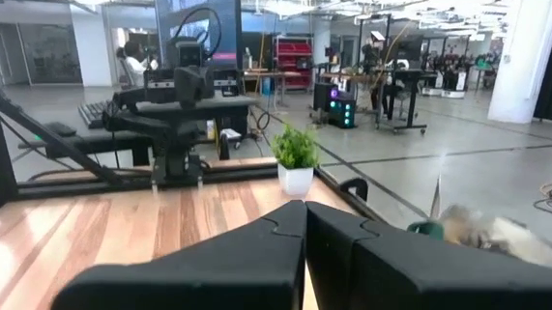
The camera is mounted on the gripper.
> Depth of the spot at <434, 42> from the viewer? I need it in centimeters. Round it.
~541cm.
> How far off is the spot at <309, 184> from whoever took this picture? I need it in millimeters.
~732mm.
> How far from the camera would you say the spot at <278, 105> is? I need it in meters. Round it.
~5.50m.
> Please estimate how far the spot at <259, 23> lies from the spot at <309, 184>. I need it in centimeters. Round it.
~493cm.
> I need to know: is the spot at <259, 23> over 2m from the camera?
Yes.
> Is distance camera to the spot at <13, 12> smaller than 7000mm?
Yes.
